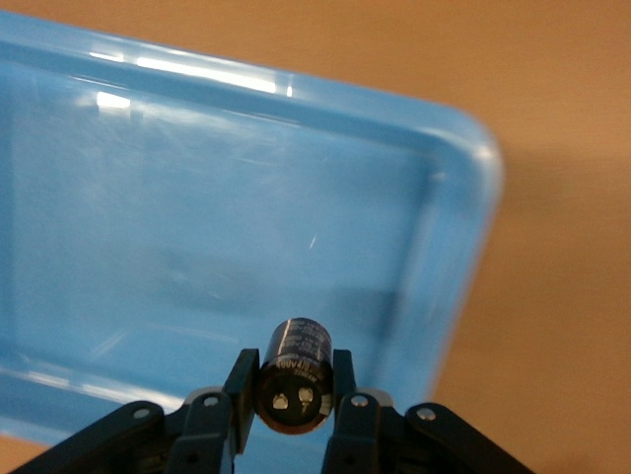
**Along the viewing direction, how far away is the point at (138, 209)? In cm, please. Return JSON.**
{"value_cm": 24.2}

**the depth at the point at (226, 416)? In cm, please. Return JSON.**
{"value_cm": 11.0}

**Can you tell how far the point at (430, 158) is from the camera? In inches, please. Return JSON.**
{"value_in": 8.7}

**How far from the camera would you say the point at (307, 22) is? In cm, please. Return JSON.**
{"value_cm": 20.8}

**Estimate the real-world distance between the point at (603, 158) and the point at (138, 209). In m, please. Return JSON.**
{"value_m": 0.279}

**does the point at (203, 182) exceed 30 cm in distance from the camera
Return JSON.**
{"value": false}

